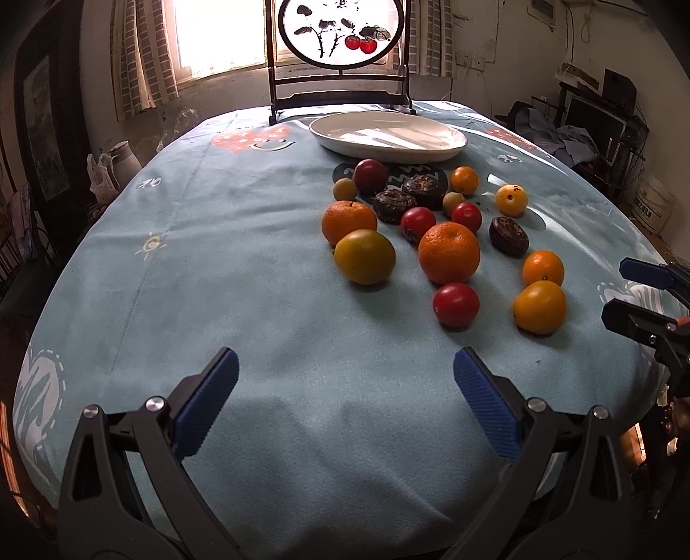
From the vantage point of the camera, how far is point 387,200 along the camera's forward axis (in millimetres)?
236

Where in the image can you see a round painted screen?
(340,32)

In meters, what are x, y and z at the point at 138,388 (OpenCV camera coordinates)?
(-0.133, 0.074, 0.119)

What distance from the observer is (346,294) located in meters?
0.18

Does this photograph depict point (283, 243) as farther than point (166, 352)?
Yes

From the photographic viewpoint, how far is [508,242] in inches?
7.84

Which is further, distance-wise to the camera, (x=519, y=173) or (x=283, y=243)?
(x=519, y=173)

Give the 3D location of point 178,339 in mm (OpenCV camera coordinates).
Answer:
(-113, 45, 151)

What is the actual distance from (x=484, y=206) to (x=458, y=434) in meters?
0.25

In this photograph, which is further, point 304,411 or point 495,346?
point 495,346

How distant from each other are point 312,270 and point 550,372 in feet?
0.60

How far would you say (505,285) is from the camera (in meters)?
0.18

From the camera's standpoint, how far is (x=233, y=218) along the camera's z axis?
25.3 centimetres

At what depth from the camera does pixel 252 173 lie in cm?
32.1

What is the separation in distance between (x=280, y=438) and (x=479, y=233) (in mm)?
235

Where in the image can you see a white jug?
(125, 161)

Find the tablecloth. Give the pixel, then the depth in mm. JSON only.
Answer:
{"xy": [242, 267], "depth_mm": 200}

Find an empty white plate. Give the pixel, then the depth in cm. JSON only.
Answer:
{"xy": [388, 135], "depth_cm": 42.1}

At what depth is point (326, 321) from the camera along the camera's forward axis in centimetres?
16.5

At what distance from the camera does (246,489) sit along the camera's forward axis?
8.6 centimetres

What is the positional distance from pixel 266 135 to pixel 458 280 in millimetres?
449
